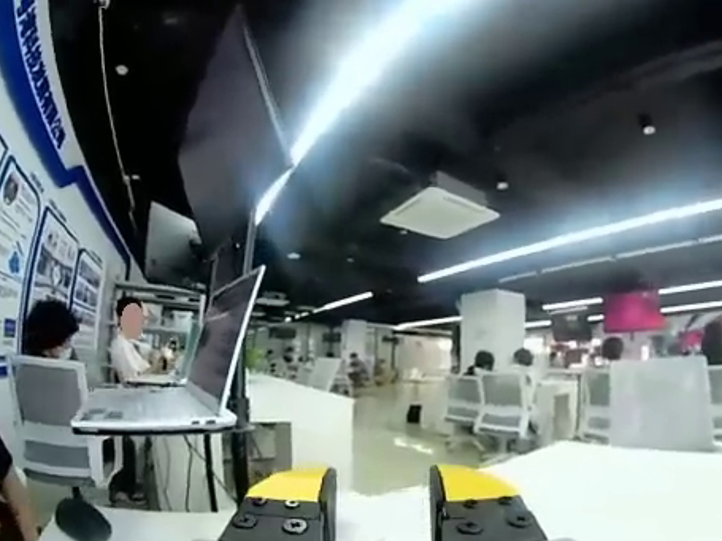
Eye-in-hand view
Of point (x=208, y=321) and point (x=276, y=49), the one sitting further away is point (x=276, y=49).
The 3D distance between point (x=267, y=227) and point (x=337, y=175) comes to 1.58 meters.
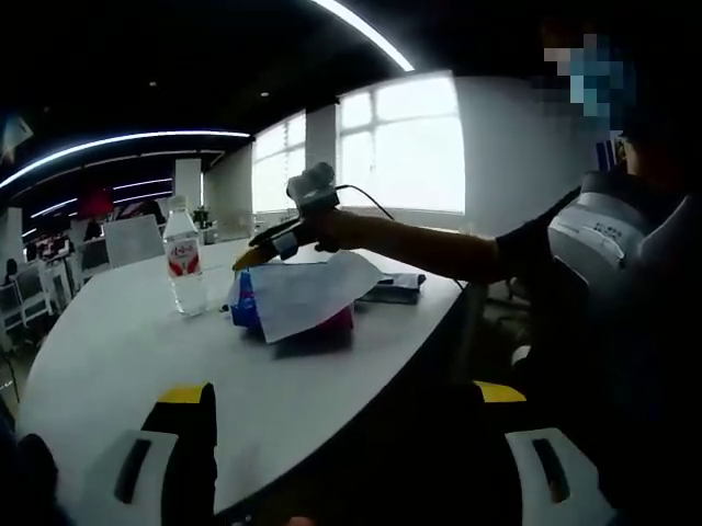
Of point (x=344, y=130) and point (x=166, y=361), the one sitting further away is point (x=344, y=130).
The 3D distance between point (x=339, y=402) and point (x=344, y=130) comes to 3.54 meters.
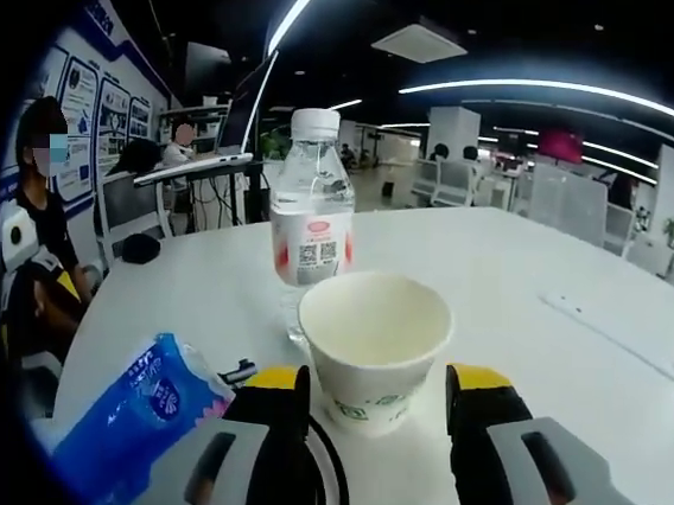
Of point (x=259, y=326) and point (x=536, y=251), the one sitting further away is point (x=536, y=251).
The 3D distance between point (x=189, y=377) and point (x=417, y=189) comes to 3.41 meters.
